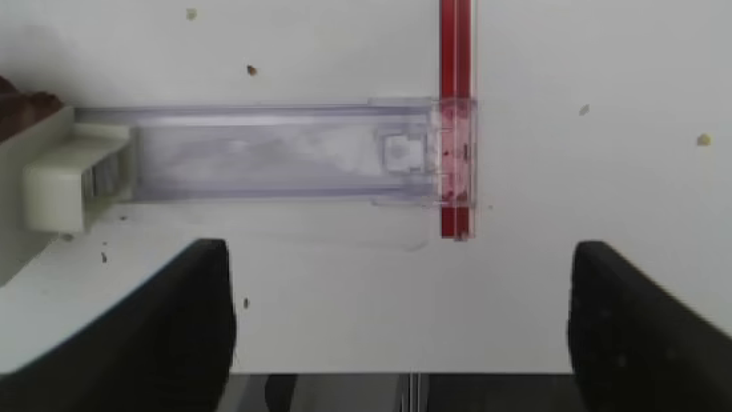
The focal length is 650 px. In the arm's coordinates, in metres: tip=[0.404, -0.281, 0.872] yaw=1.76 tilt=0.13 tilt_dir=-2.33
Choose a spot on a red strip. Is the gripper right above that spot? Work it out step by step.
Red strip: pixel (457, 58)
Spot straight below the gripper: (425, 123)
Offset right in the picture ≈ 0.010 m
Offset up in the picture ≈ 0.022 m
Picture right, in the arm's axes = (cos(yaw), sin(yaw)) = (cos(1.76), sin(1.76)) = (-0.188, 0.982)
Picture up, in the arm's axes = (-sin(yaw), cos(yaw)) = (-0.982, -0.188)
Move = offset right × picture right + offset up × picture up = 0.010 × (-0.188, 0.982) + 0.022 × (-0.982, -0.188) = (-0.023, 0.006) m
Goal = tip + move = (0.404, -0.281) + (-0.023, 0.006) = (0.381, -0.275) m
Length of the move = √((-0.023)² + 0.006²) = 0.024 m
Lined up (within 0.02 m)? 0.024 ≥ 0.02, so no
